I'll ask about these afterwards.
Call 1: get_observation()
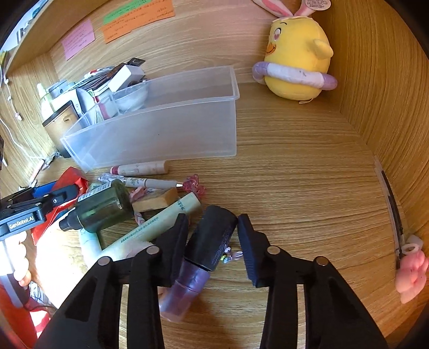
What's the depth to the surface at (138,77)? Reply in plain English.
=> The estimated depth of the surface at (138,77) from the camera is 33.2 centimeters.
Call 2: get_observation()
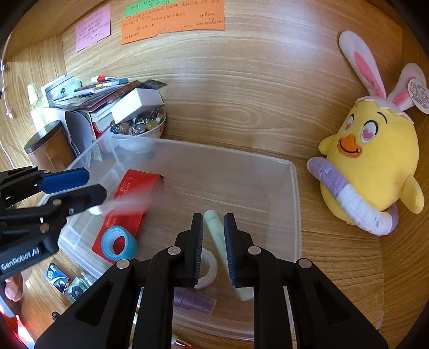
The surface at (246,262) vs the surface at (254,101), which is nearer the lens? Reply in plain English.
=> Comparing the surface at (246,262) and the surface at (254,101), the smaller distance from the camera belongs to the surface at (246,262).
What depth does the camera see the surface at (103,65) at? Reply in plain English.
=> Measured from the camera, the surface at (103,65) is 25.3 centimeters away.
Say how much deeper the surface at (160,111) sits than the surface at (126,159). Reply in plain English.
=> The distance from the camera to the surface at (160,111) exceeds that to the surface at (126,159) by 5.4 centimeters.
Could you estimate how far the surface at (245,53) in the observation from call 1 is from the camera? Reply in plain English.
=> Along the camera's viewing axis, the surface at (245,53) in the observation from call 1 is 30.2 centimeters out.
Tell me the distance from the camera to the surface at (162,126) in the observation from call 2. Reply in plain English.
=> The distance from the camera to the surface at (162,126) in the observation from call 2 is 27.9 centimeters.
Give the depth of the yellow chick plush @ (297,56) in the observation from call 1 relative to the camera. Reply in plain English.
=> The estimated depth of the yellow chick plush @ (297,56) in the observation from call 1 from the camera is 17.6 centimeters.
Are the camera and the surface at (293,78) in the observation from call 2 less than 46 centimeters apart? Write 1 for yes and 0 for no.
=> 1
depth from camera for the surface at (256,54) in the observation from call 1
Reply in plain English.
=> The camera sees the surface at (256,54) in the observation from call 1 at a depth of 30.0 centimeters.
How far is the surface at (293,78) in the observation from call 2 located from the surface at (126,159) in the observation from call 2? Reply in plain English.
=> The Euclidean distance from the surface at (293,78) in the observation from call 2 to the surface at (126,159) in the observation from call 2 measures 28.7 centimeters.
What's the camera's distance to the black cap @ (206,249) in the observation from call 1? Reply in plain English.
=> Measured from the camera, the black cap @ (206,249) in the observation from call 1 is 9.9 centimeters away.
